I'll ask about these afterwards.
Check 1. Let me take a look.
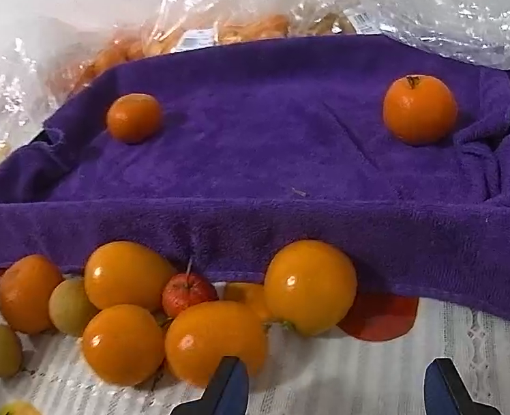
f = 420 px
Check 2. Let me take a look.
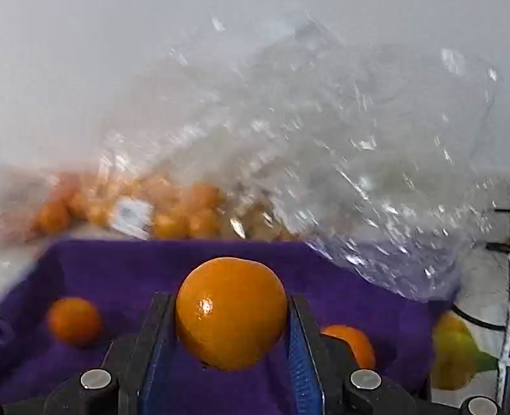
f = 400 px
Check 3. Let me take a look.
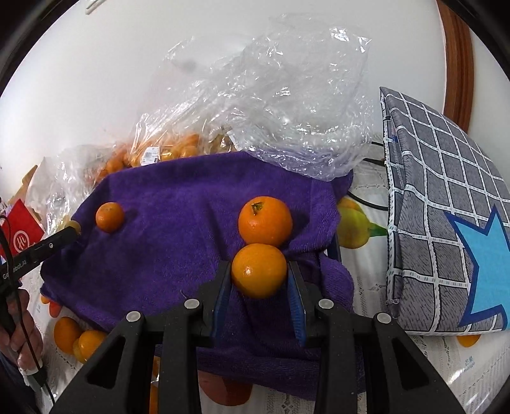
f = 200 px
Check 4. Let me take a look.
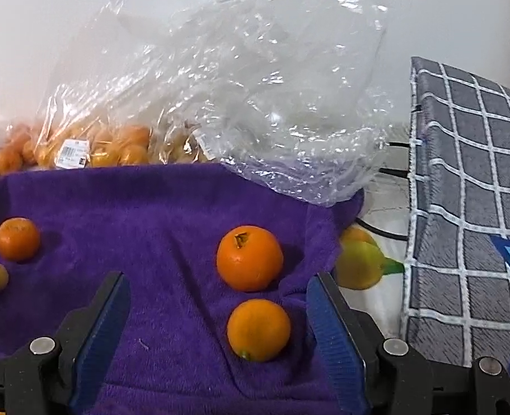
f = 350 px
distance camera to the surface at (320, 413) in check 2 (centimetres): 7.2
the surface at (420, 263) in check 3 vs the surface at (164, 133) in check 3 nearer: surface at (420, 263) in check 3
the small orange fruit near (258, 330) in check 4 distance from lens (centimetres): 17.2
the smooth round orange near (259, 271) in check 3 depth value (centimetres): 10.5
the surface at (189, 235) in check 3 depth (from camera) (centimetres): 18.1
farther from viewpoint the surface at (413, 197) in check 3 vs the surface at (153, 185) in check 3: surface at (153, 185) in check 3
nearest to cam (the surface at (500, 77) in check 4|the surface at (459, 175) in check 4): surface at (459, 175) in check 4
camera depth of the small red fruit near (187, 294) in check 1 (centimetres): 16.2
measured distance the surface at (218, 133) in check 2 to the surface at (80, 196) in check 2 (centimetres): 19.9
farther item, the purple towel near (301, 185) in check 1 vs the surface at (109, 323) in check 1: purple towel near (301, 185) in check 1
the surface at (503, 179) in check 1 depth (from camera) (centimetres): 16.9
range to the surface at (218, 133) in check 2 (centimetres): 40.8
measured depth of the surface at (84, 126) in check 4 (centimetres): 38.0
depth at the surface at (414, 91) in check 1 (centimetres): 21.1
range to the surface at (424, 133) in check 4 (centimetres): 28.3
